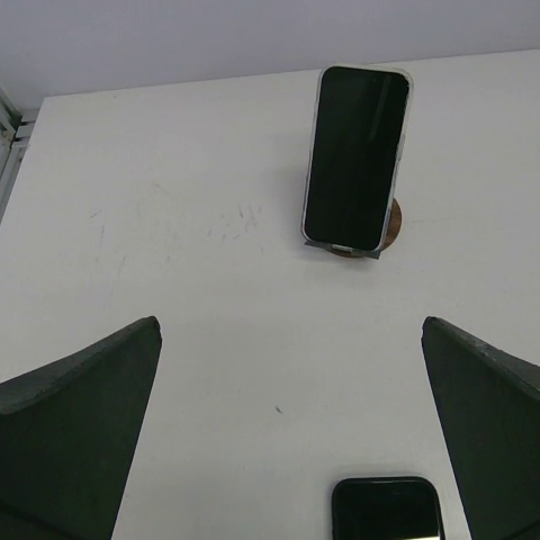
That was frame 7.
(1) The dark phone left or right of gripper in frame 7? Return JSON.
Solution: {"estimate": "right"}
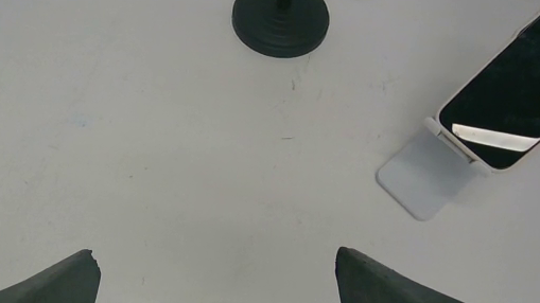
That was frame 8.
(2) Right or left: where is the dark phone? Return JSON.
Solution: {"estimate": "right"}
